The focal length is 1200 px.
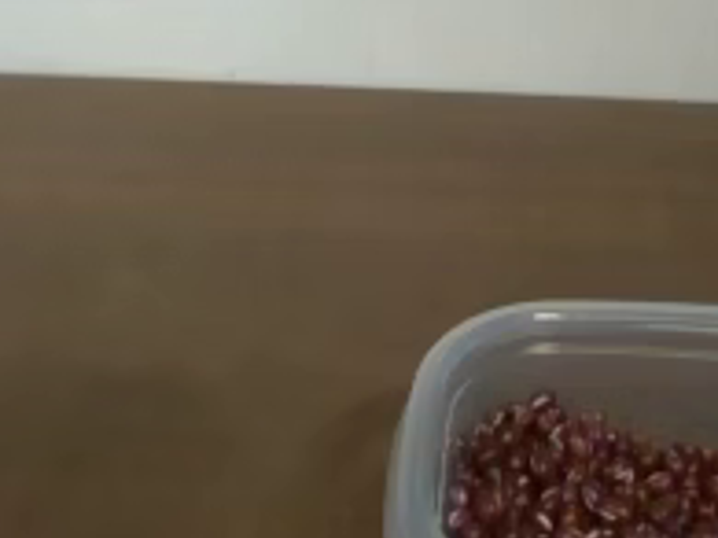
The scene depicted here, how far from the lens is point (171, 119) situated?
0.604 meters

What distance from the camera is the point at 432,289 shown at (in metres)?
0.464

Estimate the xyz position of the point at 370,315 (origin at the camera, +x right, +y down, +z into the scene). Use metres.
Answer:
(0.005, 0.017, 0.450)

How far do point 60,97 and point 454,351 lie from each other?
1.283 ft

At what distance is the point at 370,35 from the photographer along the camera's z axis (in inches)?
24.41

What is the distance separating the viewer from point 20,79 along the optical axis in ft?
2.126

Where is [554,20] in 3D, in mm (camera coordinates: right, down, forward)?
(100, -127, 602)

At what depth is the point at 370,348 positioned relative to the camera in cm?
43.1

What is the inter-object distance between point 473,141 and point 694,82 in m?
0.128

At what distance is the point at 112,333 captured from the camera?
444 mm

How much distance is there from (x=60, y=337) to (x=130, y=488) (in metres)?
0.092

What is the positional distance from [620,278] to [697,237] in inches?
1.91

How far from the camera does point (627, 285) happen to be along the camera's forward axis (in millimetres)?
464

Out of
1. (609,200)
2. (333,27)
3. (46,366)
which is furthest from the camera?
(333,27)

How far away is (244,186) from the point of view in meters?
0.540

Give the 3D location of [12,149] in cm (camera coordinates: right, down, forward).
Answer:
(-16.3, -5.8, 57.8)

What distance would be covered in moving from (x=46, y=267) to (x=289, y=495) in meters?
0.170

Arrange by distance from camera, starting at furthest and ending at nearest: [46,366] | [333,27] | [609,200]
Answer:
[333,27] > [609,200] > [46,366]

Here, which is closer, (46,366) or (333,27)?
(46,366)

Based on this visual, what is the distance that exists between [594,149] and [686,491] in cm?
29.0

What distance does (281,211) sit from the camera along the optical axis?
0.519 metres
